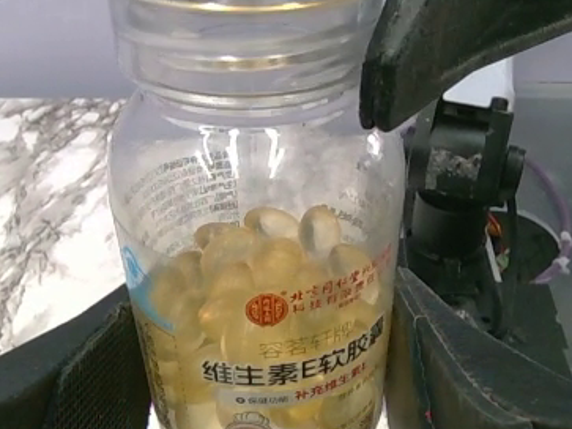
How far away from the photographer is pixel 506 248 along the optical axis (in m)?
0.54

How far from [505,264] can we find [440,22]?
0.48 metres

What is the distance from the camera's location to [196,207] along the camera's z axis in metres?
0.09

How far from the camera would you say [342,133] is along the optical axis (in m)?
0.10

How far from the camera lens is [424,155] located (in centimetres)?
44.8

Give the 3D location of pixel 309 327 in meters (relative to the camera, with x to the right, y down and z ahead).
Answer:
(0.004, 0.018, 0.102)

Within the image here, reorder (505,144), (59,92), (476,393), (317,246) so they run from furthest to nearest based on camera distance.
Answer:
(59,92), (505,144), (317,246), (476,393)

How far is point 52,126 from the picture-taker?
2.367ft

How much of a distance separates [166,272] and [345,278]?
0.03 m

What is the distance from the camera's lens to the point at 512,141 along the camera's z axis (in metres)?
0.67

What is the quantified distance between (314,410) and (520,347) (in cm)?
39.6

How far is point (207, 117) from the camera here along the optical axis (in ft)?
0.29

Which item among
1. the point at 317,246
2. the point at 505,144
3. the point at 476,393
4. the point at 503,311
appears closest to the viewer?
the point at 476,393

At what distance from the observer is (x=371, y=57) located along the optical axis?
3.31 inches

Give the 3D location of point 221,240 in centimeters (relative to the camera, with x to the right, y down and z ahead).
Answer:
(-1.0, 0.4, 9.5)

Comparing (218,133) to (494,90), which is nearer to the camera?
(218,133)

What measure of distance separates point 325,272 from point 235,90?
3.2 cm

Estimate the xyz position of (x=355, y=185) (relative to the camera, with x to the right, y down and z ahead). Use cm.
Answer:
(1.1, -0.5, 9.8)

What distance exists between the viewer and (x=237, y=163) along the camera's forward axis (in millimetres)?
92

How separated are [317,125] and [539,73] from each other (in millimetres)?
748

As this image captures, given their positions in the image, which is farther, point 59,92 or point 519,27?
point 59,92

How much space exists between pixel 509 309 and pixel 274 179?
44.3 centimetres

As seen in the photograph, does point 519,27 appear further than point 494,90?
No
